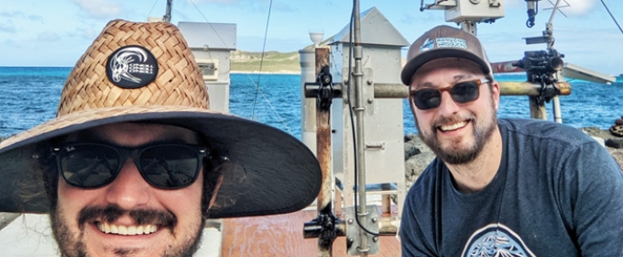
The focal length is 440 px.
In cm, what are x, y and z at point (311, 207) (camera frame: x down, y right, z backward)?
(81, 0, -453)

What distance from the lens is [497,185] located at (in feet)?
5.67

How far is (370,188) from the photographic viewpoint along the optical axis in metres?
4.07

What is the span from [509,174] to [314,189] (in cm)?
85

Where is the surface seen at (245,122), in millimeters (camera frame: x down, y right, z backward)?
(-13, -143, -965)

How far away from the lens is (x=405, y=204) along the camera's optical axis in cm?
208

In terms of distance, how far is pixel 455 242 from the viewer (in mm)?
1798

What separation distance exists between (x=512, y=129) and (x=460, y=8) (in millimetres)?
1384

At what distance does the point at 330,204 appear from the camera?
2486 millimetres

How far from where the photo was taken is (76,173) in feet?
3.04

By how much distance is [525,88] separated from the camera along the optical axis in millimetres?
2840

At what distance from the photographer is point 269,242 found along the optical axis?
3.68m

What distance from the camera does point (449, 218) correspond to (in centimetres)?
183

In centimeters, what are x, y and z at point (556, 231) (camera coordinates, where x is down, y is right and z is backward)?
(37, 89, -160)

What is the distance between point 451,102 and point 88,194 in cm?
140

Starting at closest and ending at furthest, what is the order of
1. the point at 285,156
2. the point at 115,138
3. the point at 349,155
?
the point at 115,138, the point at 285,156, the point at 349,155

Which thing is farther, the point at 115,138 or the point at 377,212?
the point at 377,212

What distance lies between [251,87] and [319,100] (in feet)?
175

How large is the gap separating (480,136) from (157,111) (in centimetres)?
136

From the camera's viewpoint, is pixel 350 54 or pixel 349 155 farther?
pixel 349 155

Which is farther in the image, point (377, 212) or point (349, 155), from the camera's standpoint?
point (349, 155)

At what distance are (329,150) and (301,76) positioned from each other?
2.18 m

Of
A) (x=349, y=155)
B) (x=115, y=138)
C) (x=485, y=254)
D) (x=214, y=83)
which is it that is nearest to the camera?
(x=115, y=138)
